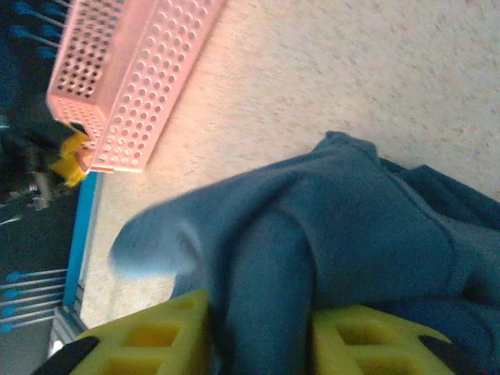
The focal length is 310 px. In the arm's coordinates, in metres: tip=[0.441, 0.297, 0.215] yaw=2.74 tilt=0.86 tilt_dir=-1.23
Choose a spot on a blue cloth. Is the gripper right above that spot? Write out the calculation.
Blue cloth: pixel (336, 226)
Spot straight below the gripper: (403, 258)
Offset right in the image ≈ 0.027 m (measured parallel to the ground, though from here the point appears left of the landing spot)
Offset up in the image ≈ 0.023 m
Image right, in the arm's axes = (cos(yaw), sin(yaw)) = (cos(2.74), sin(2.74)) = (-0.920, 0.391)
Image up, in the arm's axes = (-sin(yaw), cos(yaw)) = (-0.391, -0.920)
Move = offset right · image right + offset up · image up = 0.027 · (-0.920, 0.391) + 0.023 · (-0.391, -0.920) = (-0.034, -0.011) m
Target = tip + move = (0.441, 0.297) + (-0.034, -0.011) = (0.407, 0.286) m
Length of the move = √((-0.034)² + (-0.011)²) = 0.036 m
Lined up (within 0.02 m)? 0.036 ≥ 0.02, so no
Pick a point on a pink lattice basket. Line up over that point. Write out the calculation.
Pink lattice basket: pixel (133, 87)
Spot straight below the gripper: (403, 258)
Offset right in the image ≈ -0.283 m
Offset up in the image ≈ 0.205 m
Image right, in the arm's axes = (cos(yaw), sin(yaw)) = (cos(2.74), sin(2.74)) = (-0.920, 0.391)
Image up, in the arm's axes = (-sin(yaw), cos(yaw)) = (-0.391, -0.920)
Move = offset right · image right + offset up · image up = -0.283 · (-0.920, 0.391) + 0.205 · (-0.391, -0.920) = (0.180, -0.299) m
Target = tip + move = (0.441, 0.297) + (0.180, -0.299) = (0.621, -0.002) m
Length of the move = √(0.180² + (-0.299)²) = 0.349 m
Already lined up (within 0.02 m)? 0.349 ≥ 0.02, so no
